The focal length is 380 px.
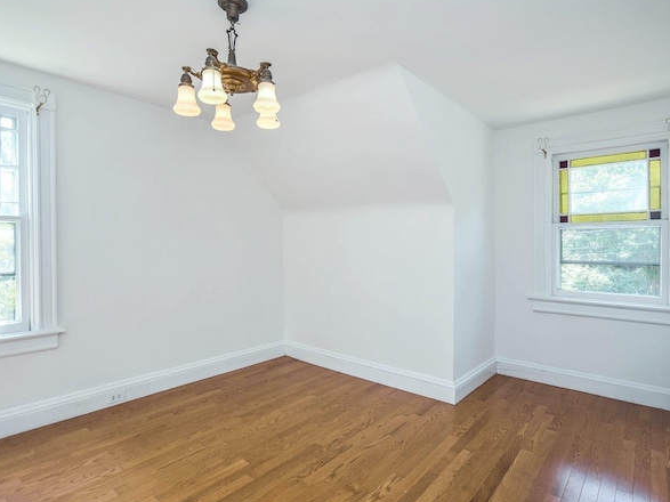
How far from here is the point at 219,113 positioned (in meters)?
1.97

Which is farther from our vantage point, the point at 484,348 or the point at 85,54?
the point at 484,348

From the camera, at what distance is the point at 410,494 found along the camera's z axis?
6.56ft

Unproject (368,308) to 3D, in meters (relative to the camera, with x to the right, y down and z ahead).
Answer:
(0.33, 0.57, 3.79)

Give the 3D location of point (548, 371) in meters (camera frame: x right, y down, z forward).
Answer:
(2.00, 1.13, 3.54)

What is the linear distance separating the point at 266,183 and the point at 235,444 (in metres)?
2.65

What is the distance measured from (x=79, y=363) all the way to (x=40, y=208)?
118 centimetres

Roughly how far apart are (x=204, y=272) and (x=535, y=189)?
3.27 metres

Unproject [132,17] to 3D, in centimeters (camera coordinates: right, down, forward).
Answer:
(-106, -122, 206)

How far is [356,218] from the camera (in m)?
3.86

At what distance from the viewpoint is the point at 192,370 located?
362 cm

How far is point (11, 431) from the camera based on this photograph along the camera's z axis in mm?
2634

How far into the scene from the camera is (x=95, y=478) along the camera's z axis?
7.12ft

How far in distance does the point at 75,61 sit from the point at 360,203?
7.95 ft

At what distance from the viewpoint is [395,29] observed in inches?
83.4

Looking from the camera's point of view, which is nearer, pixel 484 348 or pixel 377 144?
pixel 377 144

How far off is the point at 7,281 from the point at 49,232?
0.43 m

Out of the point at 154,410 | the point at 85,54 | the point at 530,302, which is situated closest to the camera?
the point at 85,54

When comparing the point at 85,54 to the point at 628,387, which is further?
the point at 628,387

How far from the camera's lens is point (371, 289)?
3.75 m

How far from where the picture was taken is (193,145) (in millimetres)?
3626

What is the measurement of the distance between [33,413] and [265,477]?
5.97 ft

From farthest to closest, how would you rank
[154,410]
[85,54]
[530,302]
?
[530,302]
[154,410]
[85,54]
